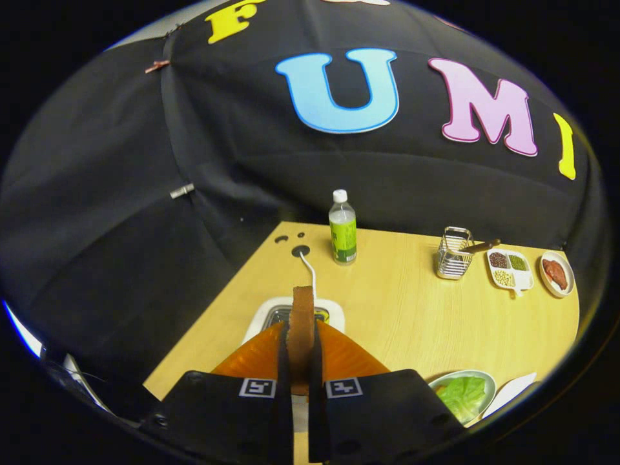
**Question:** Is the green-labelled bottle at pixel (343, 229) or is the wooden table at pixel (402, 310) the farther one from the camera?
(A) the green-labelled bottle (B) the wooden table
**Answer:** A

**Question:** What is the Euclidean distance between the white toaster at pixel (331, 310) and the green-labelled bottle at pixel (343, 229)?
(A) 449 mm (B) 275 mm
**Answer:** B

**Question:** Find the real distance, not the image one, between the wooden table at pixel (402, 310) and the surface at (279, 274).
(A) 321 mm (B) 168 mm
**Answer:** A

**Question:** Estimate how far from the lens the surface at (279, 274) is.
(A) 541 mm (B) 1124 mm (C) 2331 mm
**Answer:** A

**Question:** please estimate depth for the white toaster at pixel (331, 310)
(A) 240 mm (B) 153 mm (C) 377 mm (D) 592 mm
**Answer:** A

